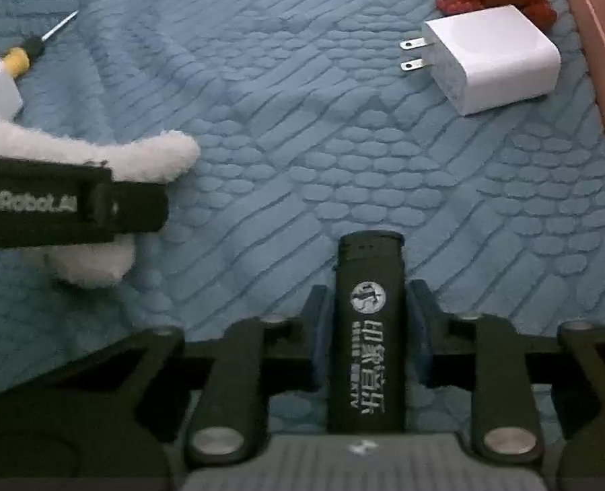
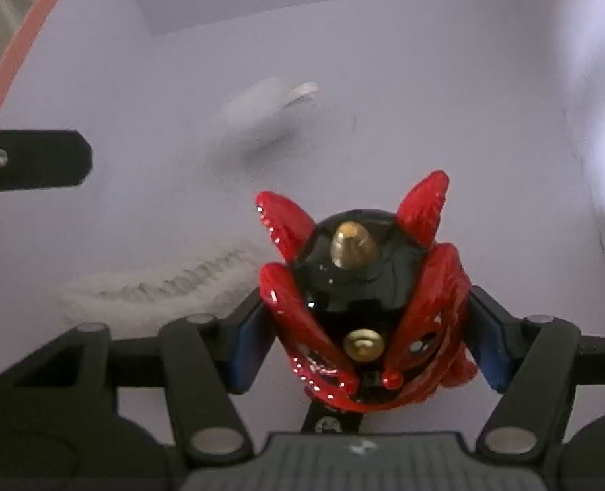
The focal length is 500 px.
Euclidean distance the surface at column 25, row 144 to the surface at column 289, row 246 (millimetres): 80
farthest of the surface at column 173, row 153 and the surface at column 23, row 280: surface at column 173, row 153
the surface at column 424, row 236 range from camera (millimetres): 115
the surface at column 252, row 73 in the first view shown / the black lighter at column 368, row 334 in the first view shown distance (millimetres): 182
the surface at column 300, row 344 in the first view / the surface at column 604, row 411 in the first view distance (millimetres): 56
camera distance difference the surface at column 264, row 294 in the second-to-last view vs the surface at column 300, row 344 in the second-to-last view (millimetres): 93
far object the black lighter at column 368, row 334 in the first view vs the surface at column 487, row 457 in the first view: black lighter at column 368, row 334 in the first view
